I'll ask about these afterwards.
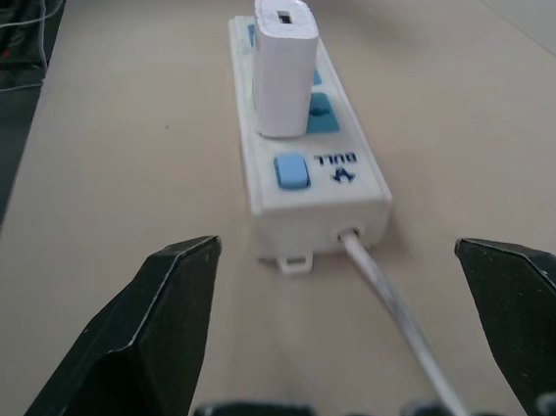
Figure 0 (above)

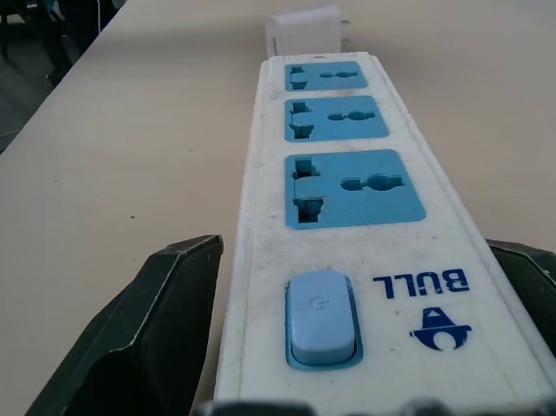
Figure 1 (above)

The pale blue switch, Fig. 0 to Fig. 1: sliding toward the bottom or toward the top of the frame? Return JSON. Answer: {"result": "toward the bottom"}
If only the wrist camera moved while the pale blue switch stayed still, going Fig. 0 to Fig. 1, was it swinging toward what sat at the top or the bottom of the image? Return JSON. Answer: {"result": "the top"}
